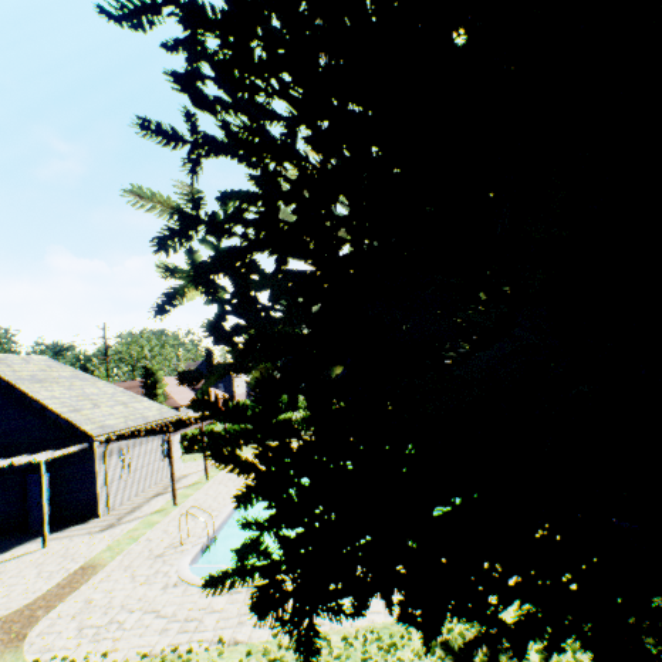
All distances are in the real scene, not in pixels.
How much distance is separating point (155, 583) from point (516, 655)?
1068 centimetres

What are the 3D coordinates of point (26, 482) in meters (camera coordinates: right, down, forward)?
(-13.25, 6.50, 20.46)

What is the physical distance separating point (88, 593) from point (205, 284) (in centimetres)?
1144

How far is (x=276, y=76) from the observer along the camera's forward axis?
3058 mm

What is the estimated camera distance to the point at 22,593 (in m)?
12.9

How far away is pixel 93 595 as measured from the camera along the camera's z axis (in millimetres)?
11950

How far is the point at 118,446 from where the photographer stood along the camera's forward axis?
22388mm

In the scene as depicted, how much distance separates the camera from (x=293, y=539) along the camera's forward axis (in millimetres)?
3907

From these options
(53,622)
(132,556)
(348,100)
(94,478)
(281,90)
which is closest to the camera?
(281,90)

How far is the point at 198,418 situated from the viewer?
1064 inches

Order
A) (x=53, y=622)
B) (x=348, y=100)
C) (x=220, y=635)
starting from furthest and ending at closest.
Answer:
1. (x=53, y=622)
2. (x=220, y=635)
3. (x=348, y=100)

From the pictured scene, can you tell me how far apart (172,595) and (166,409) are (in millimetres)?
19545

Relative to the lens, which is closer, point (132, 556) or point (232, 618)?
point (232, 618)

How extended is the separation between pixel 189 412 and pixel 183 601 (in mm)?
54441

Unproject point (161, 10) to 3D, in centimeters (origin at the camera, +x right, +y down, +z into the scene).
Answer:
(-106, -201, 275)

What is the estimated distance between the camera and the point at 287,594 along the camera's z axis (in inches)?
93.5

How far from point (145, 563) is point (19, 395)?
11213mm

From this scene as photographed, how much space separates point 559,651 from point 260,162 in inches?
184

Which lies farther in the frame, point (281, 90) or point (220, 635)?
point (220, 635)

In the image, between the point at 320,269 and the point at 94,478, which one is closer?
the point at 320,269

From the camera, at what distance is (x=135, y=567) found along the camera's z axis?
1348cm

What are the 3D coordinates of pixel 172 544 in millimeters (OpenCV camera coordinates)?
(-5039, 6745, 15002)

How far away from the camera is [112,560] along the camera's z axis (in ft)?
48.0
